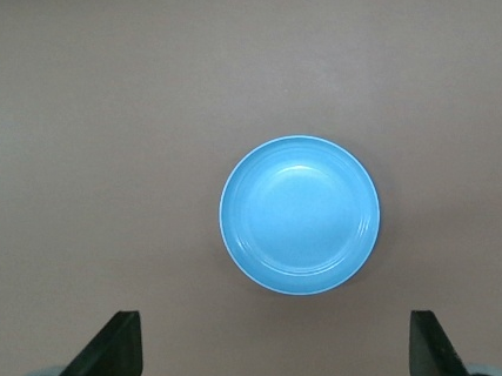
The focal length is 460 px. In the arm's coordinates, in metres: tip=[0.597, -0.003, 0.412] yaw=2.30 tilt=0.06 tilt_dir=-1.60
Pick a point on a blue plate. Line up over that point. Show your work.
Blue plate: at (298, 210)
Where the gripper would land: (313, 183)
Offset right in the picture ≈ -0.021 m
Offset up in the picture ≈ -0.035 m
Picture right, in the arm's axes = (cos(yaw), sin(yaw)) = (cos(2.30), sin(2.30)) = (-0.666, 0.746)
Picture up, in the arm's axes = (-sin(yaw), cos(yaw)) = (-0.746, -0.666)
Move = offset right · picture right + offset up · picture up = -0.021 · (-0.666, 0.746) + (-0.035) · (-0.746, -0.666) = (0.040, 0.008) m
Goal = tip + move = (0.597, -0.003) + (0.040, 0.008) = (0.637, 0.005) m
Length of the move = √(0.040² + 0.008²) = 0.041 m
Lined up before the move (within 0.02 m)? 0.041 ≥ 0.02, so no
